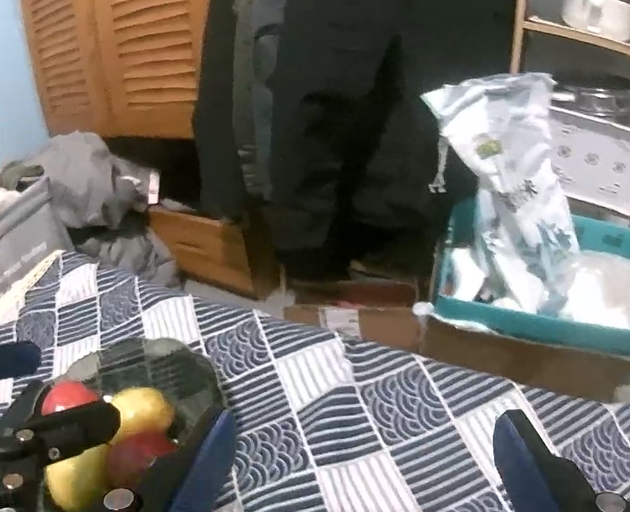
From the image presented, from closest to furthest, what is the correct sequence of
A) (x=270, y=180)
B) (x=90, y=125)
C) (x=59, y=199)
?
(x=270, y=180) → (x=59, y=199) → (x=90, y=125)

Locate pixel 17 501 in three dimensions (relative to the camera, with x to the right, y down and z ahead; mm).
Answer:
(-86, 64, 84)

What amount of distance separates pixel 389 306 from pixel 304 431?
20.09 inches

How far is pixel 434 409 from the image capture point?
0.385m

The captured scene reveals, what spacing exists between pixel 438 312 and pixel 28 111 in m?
1.290

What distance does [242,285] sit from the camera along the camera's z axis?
3.470 feet

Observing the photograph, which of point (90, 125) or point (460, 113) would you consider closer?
point (460, 113)

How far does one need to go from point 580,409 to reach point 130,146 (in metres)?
1.167

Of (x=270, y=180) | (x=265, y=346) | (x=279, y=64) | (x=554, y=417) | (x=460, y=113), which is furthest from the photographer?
(x=270, y=180)

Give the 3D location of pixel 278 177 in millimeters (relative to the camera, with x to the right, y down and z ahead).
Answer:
(-59, -124, 671)

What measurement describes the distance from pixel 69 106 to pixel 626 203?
4.468 ft

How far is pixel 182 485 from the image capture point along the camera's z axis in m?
0.079

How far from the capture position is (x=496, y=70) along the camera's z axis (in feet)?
2.116

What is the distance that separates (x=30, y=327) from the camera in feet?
1.746

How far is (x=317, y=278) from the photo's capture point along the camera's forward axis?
3.101 ft

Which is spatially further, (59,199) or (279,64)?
(59,199)

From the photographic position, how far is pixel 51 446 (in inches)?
4.78

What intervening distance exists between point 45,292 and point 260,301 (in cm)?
58.0

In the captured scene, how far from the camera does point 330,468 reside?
0.334 metres

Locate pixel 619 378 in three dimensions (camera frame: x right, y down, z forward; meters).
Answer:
(0.449, 0.172, 0.502)

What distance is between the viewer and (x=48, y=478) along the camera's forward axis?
30.3 cm

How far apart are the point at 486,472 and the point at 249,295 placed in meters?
0.815

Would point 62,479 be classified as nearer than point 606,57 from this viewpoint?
Yes
